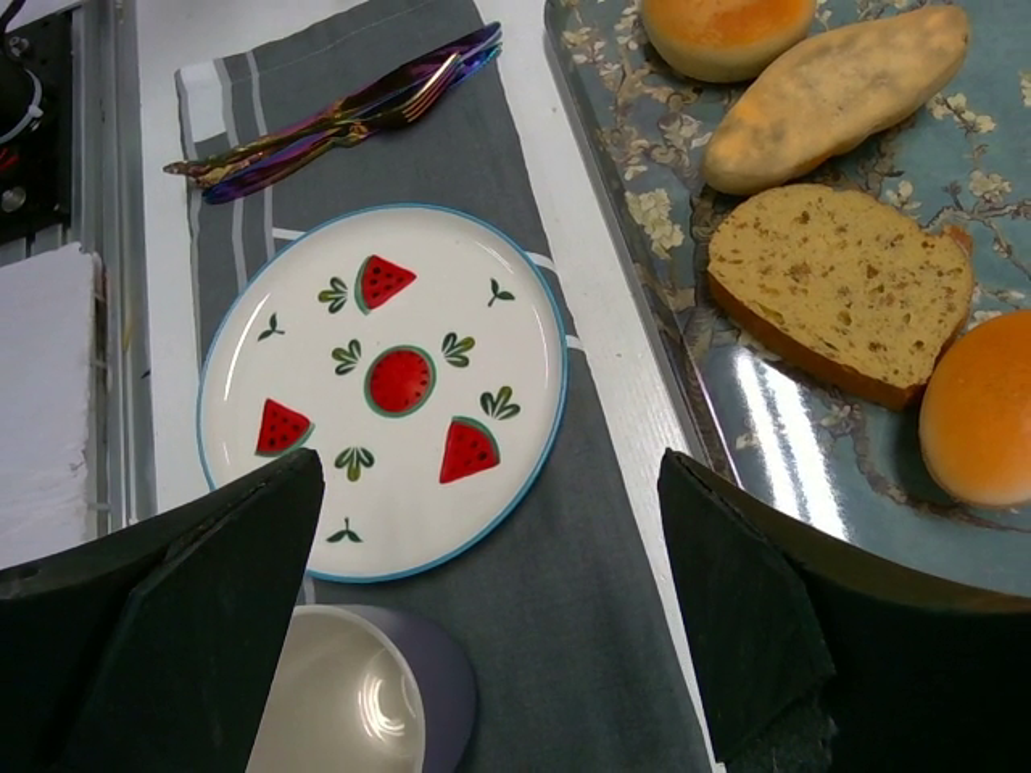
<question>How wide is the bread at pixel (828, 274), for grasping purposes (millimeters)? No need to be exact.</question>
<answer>111</answer>
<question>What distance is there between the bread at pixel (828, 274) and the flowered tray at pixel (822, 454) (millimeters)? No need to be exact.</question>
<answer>82</answer>
